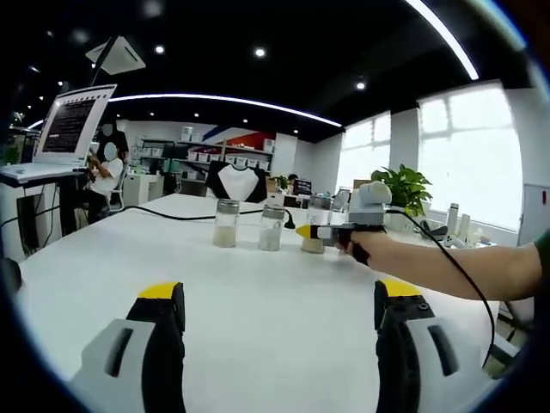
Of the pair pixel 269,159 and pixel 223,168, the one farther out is pixel 269,159.
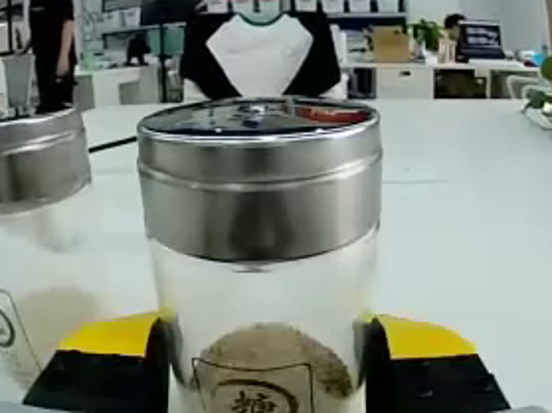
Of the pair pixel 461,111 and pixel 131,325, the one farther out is pixel 461,111.
